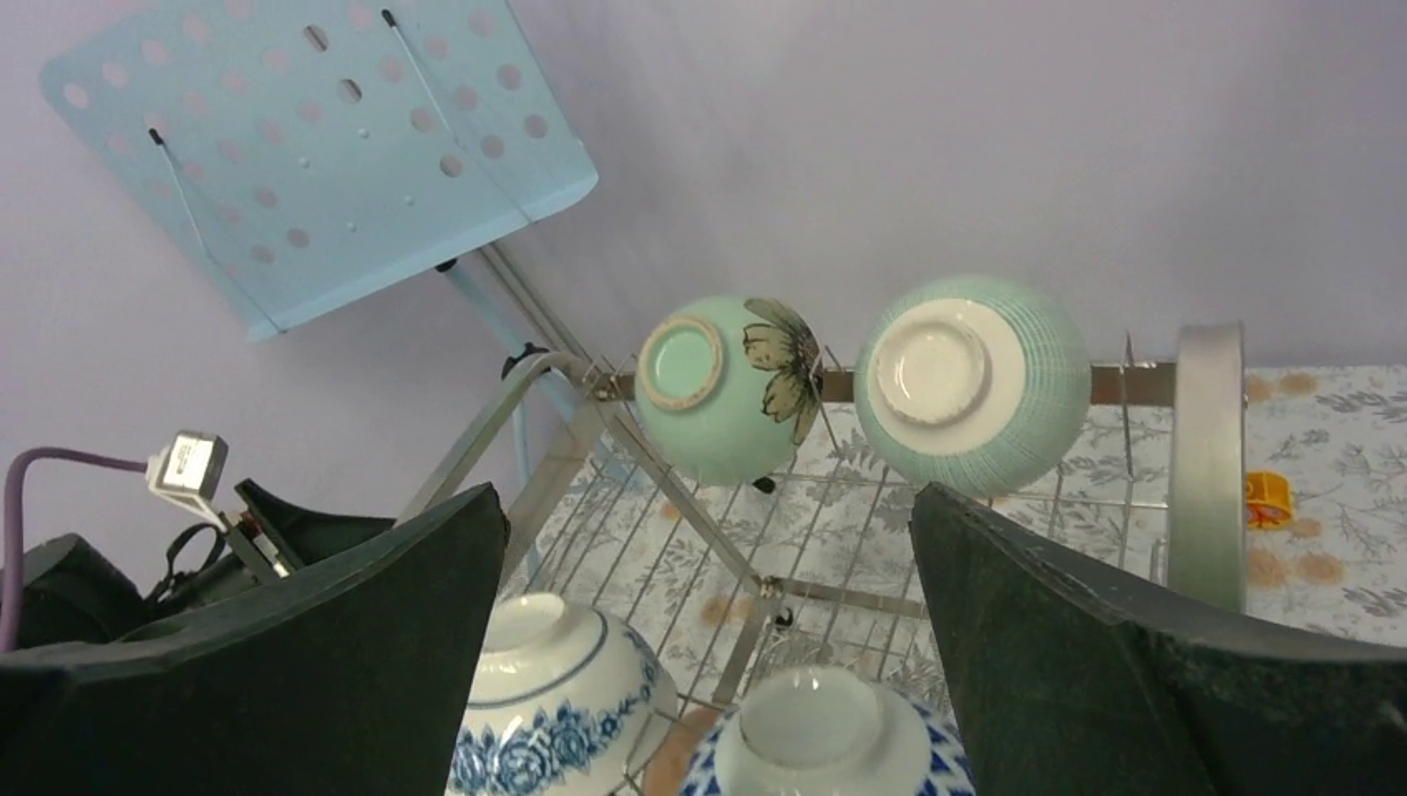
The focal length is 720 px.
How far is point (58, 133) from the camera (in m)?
0.66
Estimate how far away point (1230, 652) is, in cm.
5.9
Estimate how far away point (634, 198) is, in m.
0.88
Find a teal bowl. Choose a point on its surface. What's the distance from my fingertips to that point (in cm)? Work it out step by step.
Where the fingertips would meet: at (706, 494), depth ≈ 14.9 cm
Teal bowl: at (974, 357), depth ≈ 29.9 cm
Ahead = object depth − fingertip depth = 29.9 − 14.9 = 15.0 cm
Right of the fingertips ≈ 11.1 cm
Down from the fingertips ≈ -3.9 cm
Distance = √(ahead² + right² + down²) = √(15.0² + 11.1² + (-3.9)²) = 19.1 cm
